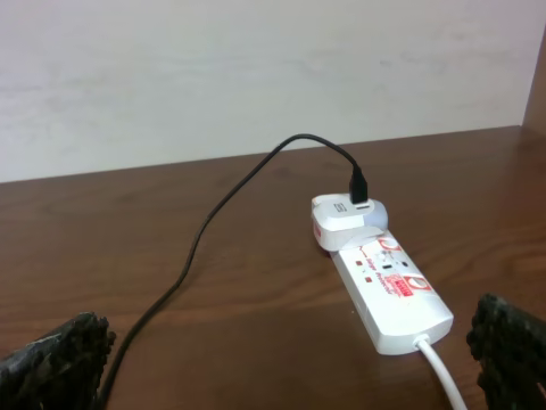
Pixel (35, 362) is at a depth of 2.7 in.
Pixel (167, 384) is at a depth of 10.7 in.
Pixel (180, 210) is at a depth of 18.9 in.
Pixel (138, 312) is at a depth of 13.1 in.
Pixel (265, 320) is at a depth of 12.5 in.
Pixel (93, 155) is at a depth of 22.8 in.
